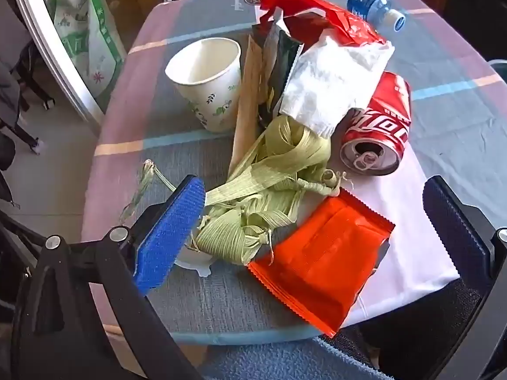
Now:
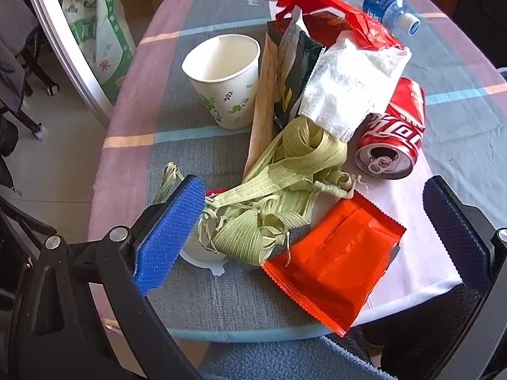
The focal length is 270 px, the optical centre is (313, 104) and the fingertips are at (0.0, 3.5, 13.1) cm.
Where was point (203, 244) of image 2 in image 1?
[187, 244]
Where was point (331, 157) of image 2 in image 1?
[314, 154]
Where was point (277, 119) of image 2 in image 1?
[262, 120]
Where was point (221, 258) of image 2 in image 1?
[207, 259]
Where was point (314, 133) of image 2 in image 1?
[295, 131]
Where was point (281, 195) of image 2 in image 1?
[266, 194]
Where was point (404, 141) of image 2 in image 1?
[389, 135]
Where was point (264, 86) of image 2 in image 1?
[248, 87]
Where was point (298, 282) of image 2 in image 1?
[285, 282]
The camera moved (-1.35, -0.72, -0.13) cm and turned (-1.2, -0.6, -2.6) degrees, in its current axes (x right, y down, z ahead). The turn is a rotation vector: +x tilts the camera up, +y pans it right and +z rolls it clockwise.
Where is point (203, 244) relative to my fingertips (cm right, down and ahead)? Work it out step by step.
Same point in image 1: (187, 244)
Lens distortion: too large to triangulate
Depth by eye: about 15.9 cm
Right of the camera: about -7.7 cm
Down from the camera: about 9.8 cm
Offset = (right, down, depth) - fingertips = (-7.7, 9.8, 15.9) - (0.0, 3.5, 13.1) = (-7.7, 6.3, 2.8) cm
Between the fingers? no
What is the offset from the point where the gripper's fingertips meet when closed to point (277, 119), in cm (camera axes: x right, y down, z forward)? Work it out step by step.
Same point in image 1: (262, 120)
Lens distortion: small
Without the rotation = (262, 120) rotated by (1.2, 0.6, 2.6) degrees = (264, 112)
Disparity in x = 264 - 277 = -13 px
Pixels from centre = 264 - 313 = -49 px
Depth = (focal length * move right - pixels from centre * move ahead) / disparity = (270 * (-1.35) - (-49) * (-0.13)) / (-13) = (-364.5 - 6.37) / (-13) = -370.87 / (-13) = 28.5 cm
Right of the camera = (x - centre x) * depth / focal length = (277 - 313) * 28.5 / 270 = -3.8 cm
Down from the camera = (y - centre y) * depth / focal length = (119 - 104) * 28.5 / 270 = 1.6 cm
Offset = (right, down, depth) - fingertips = (-3.8, 1.6, 28.5) - (0.0, 3.5, 13.1) = (-3.8, -1.9, 15.4) cm
Between the fingers? no
